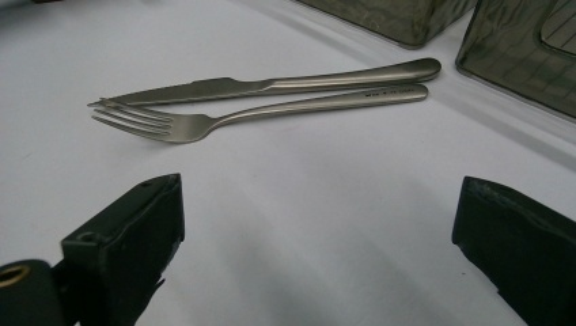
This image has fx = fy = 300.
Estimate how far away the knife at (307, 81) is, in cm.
19.9
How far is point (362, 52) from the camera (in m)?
0.208
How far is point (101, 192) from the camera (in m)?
0.162
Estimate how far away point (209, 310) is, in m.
0.118
